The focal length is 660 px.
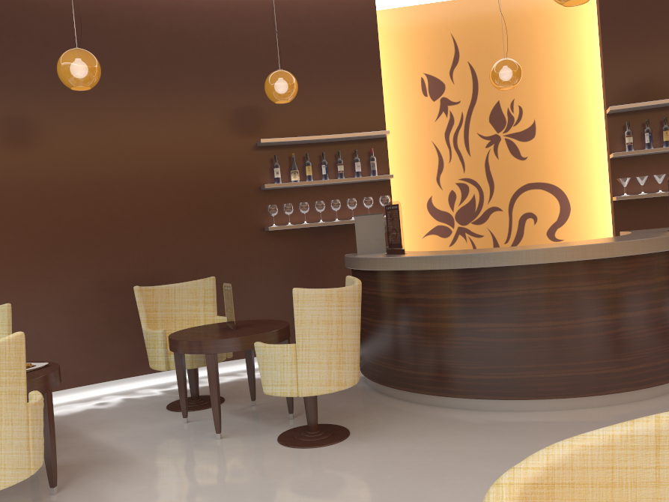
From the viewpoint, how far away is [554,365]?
444cm

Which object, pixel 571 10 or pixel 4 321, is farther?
pixel 571 10

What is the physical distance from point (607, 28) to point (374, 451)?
16.3 ft

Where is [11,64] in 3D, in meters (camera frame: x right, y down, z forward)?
(-2.83, -1.63, 5.77)

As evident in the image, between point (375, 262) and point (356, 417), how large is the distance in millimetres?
1151

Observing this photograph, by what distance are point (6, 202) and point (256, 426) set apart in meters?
3.02

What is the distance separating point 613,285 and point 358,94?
349 centimetres

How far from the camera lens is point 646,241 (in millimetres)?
4450

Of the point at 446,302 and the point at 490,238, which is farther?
the point at 490,238

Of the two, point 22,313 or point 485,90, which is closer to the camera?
point 22,313

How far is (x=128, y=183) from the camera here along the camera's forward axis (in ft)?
20.6

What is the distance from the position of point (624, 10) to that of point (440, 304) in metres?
3.93

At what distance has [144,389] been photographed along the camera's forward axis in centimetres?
617

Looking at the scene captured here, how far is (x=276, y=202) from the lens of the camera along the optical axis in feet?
22.4

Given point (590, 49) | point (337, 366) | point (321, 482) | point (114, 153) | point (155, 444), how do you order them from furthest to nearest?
point (590, 49), point (114, 153), point (155, 444), point (337, 366), point (321, 482)

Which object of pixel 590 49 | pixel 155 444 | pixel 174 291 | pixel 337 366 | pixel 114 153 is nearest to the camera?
pixel 337 366

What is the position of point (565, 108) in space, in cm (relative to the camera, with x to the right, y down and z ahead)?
(257, -159, 745)

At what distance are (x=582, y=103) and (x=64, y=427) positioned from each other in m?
6.15

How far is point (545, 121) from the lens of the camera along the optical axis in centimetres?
749

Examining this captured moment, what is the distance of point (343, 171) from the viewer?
679cm

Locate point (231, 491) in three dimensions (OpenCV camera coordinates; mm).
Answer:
(-551, 1283, 3529)

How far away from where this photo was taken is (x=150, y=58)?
20.9 ft

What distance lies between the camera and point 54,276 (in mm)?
5931
